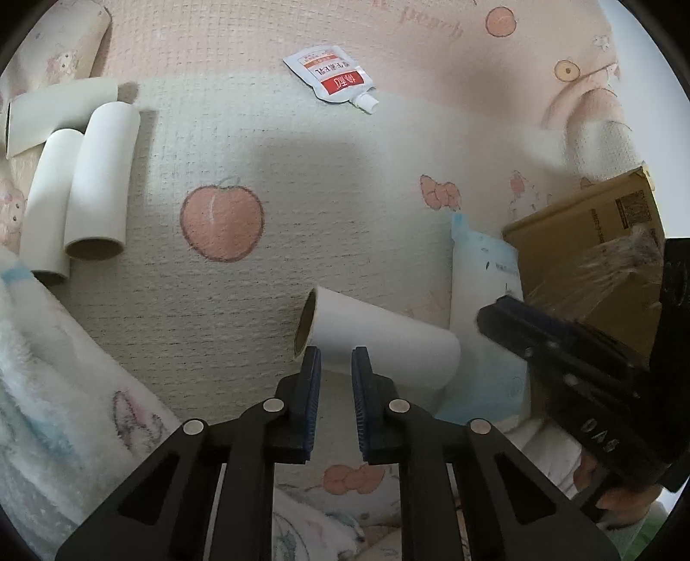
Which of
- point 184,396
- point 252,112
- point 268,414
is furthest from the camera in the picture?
point 252,112

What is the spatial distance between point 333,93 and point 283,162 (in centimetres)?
9.7

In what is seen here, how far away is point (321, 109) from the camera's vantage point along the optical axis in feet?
0.635

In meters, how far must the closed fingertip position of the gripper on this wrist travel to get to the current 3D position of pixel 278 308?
0.055

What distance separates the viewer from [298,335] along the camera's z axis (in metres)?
0.161

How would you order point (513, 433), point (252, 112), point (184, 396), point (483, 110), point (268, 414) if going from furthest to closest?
point (483, 110)
point (513, 433)
point (252, 112)
point (184, 396)
point (268, 414)

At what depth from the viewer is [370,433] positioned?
70 millimetres

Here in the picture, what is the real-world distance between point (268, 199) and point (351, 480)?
0.214 metres

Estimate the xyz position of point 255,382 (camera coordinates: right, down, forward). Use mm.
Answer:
(-54, 58, 150)

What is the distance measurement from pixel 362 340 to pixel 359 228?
91mm

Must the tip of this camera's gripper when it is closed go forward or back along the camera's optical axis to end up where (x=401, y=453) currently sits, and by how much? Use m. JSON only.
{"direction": "back", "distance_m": 0.066}

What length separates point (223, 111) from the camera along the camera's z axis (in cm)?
15.9

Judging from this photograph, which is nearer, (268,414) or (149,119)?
(268,414)

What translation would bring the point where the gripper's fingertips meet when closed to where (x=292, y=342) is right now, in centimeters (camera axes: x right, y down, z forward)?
(-3.1, -0.1, 3.1)

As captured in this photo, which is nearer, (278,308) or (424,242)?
(278,308)

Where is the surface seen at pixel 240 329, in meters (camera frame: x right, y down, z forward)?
(-0.062, 0.025, 0.151)

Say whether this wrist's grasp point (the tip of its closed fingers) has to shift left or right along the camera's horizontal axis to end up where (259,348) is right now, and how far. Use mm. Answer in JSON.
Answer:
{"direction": "left", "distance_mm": 51}

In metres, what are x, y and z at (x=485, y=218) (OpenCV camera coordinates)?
(0.159, -0.077, 0.256)

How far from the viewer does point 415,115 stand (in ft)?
0.784

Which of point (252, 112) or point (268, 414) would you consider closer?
point (268, 414)

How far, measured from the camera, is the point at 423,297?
0.206 m

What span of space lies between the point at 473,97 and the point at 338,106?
25.4cm

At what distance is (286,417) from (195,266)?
11.5cm

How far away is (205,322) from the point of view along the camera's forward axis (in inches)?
5.63

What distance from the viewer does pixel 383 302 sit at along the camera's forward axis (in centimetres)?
19.1

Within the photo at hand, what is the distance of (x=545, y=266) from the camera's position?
0.216m

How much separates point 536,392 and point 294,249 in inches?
12.45
